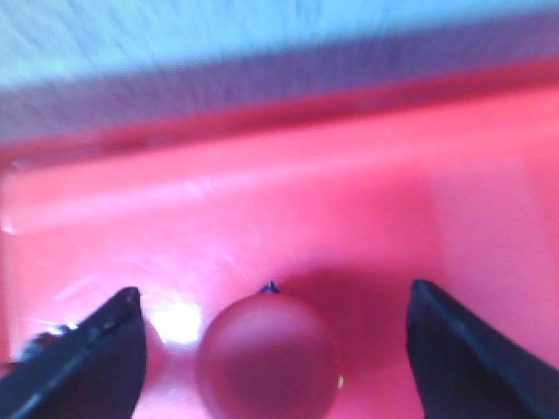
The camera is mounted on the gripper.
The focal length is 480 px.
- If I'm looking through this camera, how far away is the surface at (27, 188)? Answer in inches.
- about 8.3 inches
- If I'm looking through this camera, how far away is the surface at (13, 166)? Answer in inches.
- about 8.2 inches
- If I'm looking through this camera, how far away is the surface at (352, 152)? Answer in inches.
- about 8.4 inches
